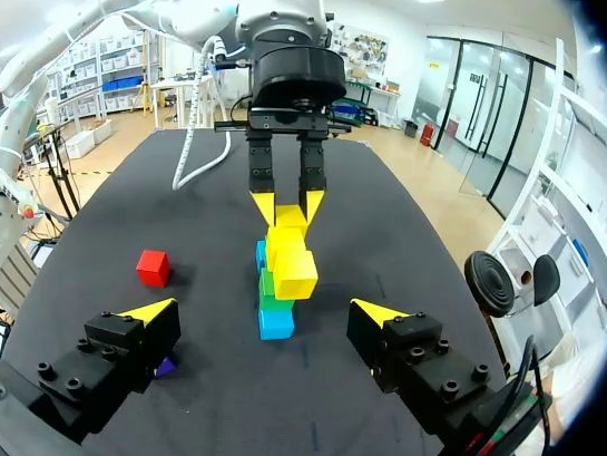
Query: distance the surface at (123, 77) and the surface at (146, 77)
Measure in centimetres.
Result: 66.6 cm
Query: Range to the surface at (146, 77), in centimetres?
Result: 279.4 cm
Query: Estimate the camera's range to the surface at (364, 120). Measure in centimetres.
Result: 405.1 cm
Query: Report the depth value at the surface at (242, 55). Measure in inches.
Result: 7.4 in
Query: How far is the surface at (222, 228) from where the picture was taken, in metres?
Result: 0.326 m
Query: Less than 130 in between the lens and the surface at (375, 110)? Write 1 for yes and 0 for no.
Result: 0
